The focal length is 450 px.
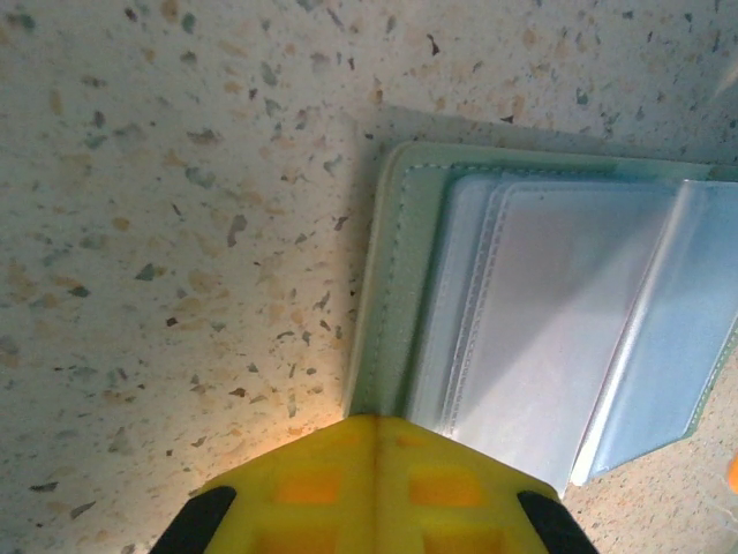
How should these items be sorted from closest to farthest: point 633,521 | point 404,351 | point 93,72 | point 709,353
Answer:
point 93,72 < point 404,351 < point 709,353 < point 633,521

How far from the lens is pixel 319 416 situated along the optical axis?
89mm

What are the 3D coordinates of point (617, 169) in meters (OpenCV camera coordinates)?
(0.057, -0.024, 0.101)

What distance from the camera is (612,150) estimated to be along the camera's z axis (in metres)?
0.10

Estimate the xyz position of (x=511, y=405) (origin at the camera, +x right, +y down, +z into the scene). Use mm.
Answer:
(33, 30, 105)

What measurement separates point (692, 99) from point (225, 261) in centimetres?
11.7

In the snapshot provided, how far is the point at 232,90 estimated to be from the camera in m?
0.06

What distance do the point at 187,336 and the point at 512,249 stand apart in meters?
0.06

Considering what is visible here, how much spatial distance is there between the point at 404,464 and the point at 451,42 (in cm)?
6.9

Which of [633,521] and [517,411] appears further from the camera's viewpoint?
[633,521]

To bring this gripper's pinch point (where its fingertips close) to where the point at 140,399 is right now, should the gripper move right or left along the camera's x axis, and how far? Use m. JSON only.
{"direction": "left", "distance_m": 0.037}

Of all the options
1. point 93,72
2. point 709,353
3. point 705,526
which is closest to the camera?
point 93,72

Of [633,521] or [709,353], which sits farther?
[633,521]

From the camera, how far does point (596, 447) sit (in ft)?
0.45

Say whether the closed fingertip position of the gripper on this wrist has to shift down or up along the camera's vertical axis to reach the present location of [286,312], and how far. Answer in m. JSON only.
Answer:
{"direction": "up", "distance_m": 0.028}

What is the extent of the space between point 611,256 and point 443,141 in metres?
0.05

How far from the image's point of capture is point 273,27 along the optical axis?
6.0cm

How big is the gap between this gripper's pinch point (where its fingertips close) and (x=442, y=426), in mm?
15

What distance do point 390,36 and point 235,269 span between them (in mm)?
43

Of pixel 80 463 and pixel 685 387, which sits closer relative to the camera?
pixel 80 463

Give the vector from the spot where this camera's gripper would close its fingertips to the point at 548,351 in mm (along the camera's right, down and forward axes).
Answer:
(40, -17, 11)

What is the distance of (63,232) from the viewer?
0.06 metres

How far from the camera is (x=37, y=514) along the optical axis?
6.9cm

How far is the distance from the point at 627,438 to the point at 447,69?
0.438ft

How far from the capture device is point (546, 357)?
0.342ft

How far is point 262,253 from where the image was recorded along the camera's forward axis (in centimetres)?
7.1

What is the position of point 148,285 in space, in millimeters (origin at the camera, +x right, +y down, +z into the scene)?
(-32, 1, 65)
